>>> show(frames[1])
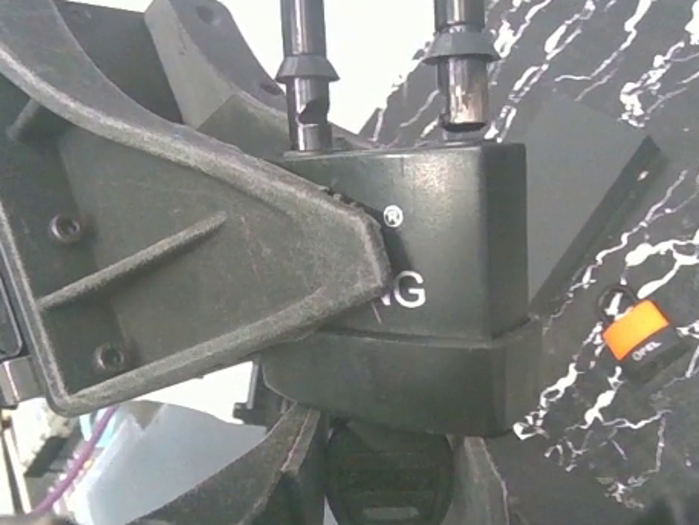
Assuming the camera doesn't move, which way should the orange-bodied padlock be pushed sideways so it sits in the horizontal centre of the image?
Left.

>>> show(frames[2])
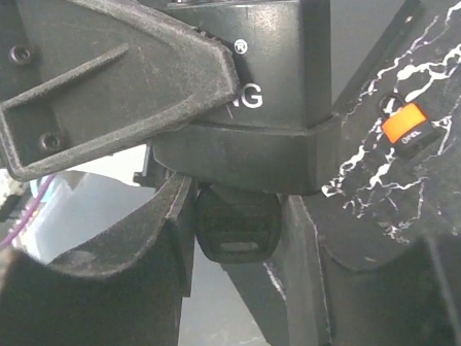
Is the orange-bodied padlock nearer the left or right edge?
Right.

